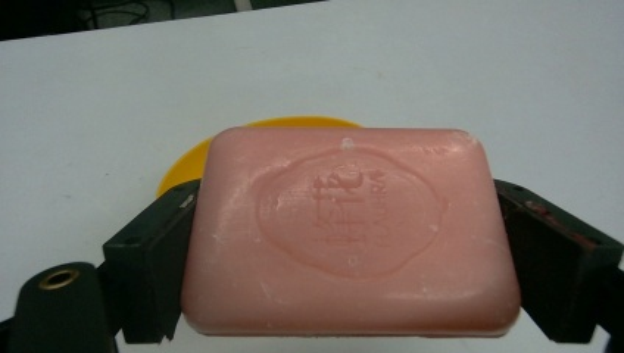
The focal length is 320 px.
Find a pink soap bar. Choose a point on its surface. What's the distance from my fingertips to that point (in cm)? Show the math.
Where the fingertips would meet: pixel (341, 194), depth ≈ 11.2 cm
Pink soap bar: pixel (349, 246), depth ≈ 7.1 cm
Forward = object depth - fingertip depth = 7.1 - 11.2 = -4.1 cm
Right of the fingertips ≈ -0.2 cm
Down from the fingertips ≈ 0.9 cm
Distance = √(forward² + right² + down²) = √((-4.1)² + (-0.2)² + 0.9²) = 4.2 cm
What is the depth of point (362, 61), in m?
0.303
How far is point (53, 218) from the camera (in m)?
0.203
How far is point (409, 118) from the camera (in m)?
0.270
